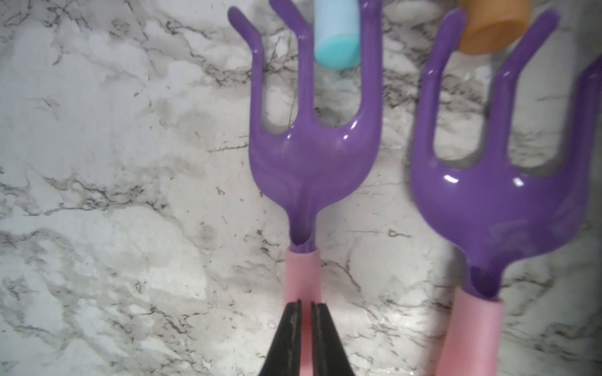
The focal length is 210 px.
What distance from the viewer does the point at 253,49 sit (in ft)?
0.368

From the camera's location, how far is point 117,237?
14.0 centimetres

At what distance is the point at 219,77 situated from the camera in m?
0.120

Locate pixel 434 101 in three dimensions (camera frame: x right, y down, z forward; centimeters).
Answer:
(6.1, -4.0, 9.8)

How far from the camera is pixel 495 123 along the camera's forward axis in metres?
0.095

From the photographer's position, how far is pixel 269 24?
11.3 cm

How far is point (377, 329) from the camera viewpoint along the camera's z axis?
0.374 feet

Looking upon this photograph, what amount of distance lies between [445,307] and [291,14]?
156 millimetres

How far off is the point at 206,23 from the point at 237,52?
25 millimetres

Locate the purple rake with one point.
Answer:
(312, 163)

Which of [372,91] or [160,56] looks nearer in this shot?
[372,91]

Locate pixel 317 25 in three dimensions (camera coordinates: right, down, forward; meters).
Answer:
(0.006, -0.066, 0.090)

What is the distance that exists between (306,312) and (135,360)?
14.7cm

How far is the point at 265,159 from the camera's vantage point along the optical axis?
108mm

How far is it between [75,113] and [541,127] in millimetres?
263

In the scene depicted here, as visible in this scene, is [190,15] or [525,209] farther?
[190,15]

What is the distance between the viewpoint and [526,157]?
0.097 m

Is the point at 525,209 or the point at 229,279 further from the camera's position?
the point at 229,279

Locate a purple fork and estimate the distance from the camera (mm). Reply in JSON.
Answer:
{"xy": [502, 195], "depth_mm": 94}
